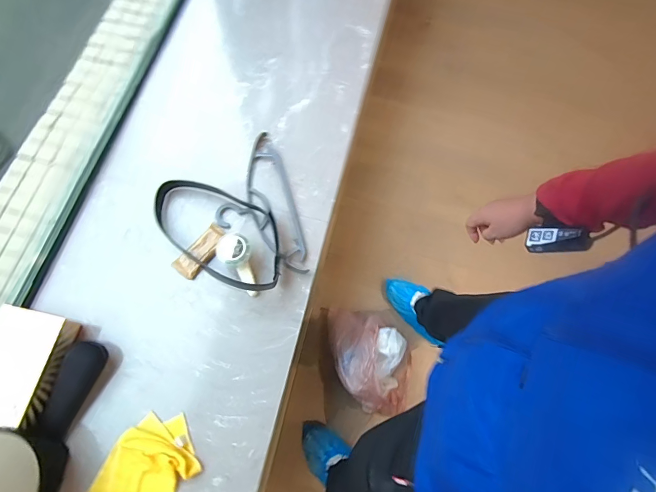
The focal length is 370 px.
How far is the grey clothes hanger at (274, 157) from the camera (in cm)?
93.7
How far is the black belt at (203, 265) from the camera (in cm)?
89.4
